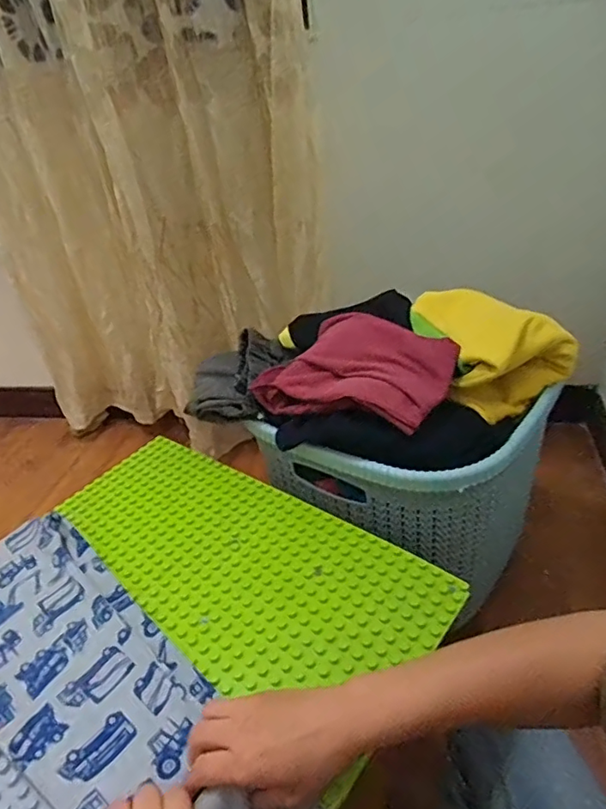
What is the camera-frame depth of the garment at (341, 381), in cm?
74.6
